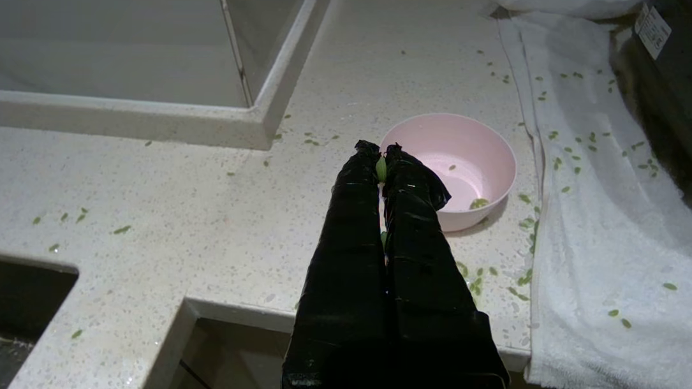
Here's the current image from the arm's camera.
The camera is separated from the counter at pixel (183,215) by 39.8 cm.
The photo places the point at (449,298) at a depth of 8.4 cm.
The point at (95,122) has a depth from the camera of 46.4 cm.
The counter at pixel (183,215) and the bowl at pixel (457,164) are 27.8 cm apart.
From where the picture was taken, the point at (62,277) is about 38.3 cm away.
The vector from the point at (62,277) to the point at (335,275) has a length of 40.1 cm.
Between the point at (335,275) and the bowl at pixel (457,164), the one more in the foreground is the point at (335,275).
Of the point at (504,91) and the point at (356,176), the lower depth value goes to the point at (356,176).
